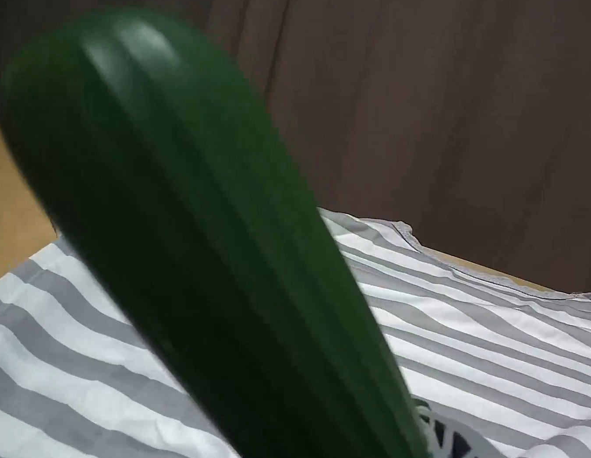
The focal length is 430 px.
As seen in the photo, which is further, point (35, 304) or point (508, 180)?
point (508, 180)

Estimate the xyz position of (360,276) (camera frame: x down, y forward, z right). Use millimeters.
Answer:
(34, 320, 47)

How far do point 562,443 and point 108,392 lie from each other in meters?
0.22

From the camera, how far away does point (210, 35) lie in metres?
1.01

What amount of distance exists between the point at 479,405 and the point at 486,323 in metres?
0.10

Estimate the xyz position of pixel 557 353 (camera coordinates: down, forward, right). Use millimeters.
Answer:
(86, 269, 188)

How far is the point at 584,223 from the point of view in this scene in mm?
912

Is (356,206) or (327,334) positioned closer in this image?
(327,334)

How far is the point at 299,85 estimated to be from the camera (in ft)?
3.29

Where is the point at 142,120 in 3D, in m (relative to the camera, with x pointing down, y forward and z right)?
(-0.013, 0.056, -0.019)

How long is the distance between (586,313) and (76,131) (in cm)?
41.9

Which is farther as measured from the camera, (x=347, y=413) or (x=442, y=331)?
(x=442, y=331)

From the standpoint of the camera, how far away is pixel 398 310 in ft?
0.94

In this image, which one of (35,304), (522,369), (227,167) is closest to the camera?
(227,167)

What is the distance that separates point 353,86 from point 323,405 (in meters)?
0.98

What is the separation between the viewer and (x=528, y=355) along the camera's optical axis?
26.1 cm

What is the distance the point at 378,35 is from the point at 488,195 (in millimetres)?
432

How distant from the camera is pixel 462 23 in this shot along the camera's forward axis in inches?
34.82

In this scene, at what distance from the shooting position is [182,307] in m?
0.06

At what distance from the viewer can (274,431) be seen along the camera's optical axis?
67 millimetres

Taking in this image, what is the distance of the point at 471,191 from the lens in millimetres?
978

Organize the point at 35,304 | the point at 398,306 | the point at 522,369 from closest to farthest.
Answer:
the point at 35,304 → the point at 522,369 → the point at 398,306
